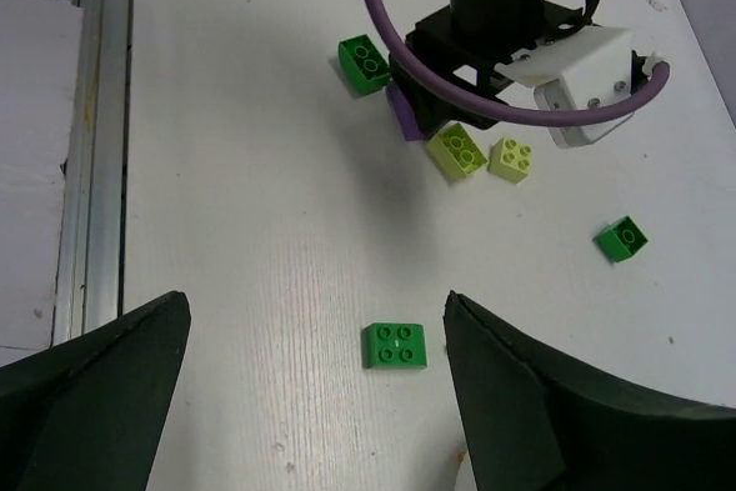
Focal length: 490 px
(1) If the gripper pulled the purple lego at column 412, row 134 sideways toward itself, which way would the purple lego at column 412, row 134 slide, right or left, from the camera's view?
Solution: left
(2) With a dark bar growing down from the image's top, would the dark green lego at column 392, row 344 stay uncovered longer than the purple lego at column 412, row 134?
Solution: yes
